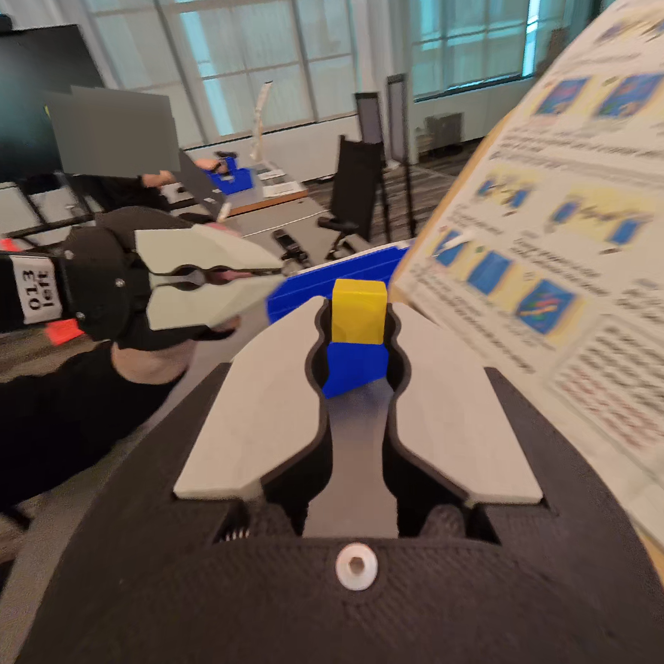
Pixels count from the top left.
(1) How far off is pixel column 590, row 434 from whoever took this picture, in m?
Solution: 0.174m.
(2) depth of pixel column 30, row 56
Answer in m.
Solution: 2.811m.
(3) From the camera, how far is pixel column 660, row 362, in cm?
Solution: 15.9cm.
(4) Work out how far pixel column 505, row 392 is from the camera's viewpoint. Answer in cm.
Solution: 8.3cm.
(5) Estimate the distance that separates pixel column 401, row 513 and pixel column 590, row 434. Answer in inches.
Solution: 8.5in.
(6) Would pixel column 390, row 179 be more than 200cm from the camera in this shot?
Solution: Yes.
